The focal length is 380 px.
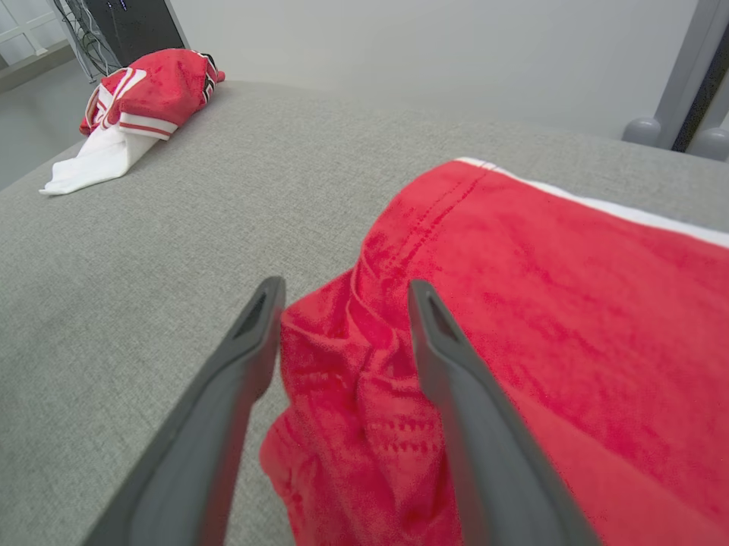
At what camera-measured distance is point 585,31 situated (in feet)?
1.45

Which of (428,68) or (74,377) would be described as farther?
(428,68)

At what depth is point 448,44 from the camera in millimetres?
544

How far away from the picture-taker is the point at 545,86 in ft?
1.66

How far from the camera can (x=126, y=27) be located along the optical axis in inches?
64.44

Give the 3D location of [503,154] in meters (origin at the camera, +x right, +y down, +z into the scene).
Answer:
(0.096, -0.083, 0.262)

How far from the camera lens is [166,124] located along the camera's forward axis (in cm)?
33.7

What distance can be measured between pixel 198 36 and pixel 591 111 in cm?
86.4

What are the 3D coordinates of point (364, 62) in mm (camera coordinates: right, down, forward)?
(0, -371, 647)

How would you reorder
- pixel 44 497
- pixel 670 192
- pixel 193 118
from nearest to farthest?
pixel 44 497, pixel 670 192, pixel 193 118

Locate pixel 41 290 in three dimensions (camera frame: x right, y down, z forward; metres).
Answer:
(-0.214, 0.012, 0.234)

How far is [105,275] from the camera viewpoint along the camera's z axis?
0.23 metres

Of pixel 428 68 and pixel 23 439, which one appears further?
pixel 428 68

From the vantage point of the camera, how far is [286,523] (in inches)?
5.00

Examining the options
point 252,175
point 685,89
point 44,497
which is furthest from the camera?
point 685,89

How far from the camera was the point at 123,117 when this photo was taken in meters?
0.30

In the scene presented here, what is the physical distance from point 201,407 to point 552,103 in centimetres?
59.5

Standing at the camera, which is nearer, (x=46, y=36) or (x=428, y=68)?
(x=428, y=68)

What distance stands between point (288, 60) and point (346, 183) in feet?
2.08

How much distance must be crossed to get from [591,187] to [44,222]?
0.41 metres

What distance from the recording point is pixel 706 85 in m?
0.42

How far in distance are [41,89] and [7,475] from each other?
2.75m

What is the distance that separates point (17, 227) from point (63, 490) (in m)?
0.26
